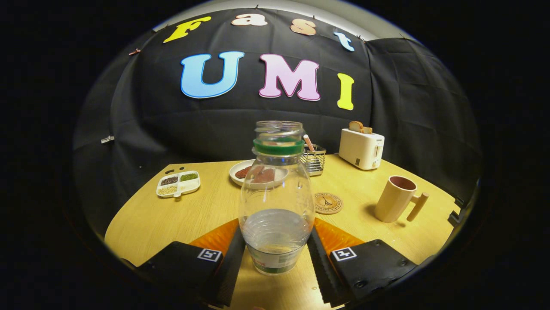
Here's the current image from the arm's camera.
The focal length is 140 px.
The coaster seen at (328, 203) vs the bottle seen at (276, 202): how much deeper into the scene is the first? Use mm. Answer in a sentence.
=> The difference in camera distance, the coaster seen at (328, 203) minus the bottle seen at (276, 202), is 222 mm.
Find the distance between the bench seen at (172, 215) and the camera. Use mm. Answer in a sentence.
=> The z-distance from the camera to the bench seen at (172, 215) is 231 mm.
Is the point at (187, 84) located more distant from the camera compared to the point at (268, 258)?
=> Yes.
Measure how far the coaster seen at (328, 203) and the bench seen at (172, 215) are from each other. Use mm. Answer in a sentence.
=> distance from the coaster seen at (328, 203) to the bench seen at (172, 215) is roughly 373 mm
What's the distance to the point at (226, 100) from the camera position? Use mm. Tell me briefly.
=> The depth at the point at (226, 100) is 540 mm.
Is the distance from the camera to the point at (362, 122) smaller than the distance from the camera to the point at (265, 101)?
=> No.
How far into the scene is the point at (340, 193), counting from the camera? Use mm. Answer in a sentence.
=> From the lens, the point at (340, 193) is about 357 mm away.
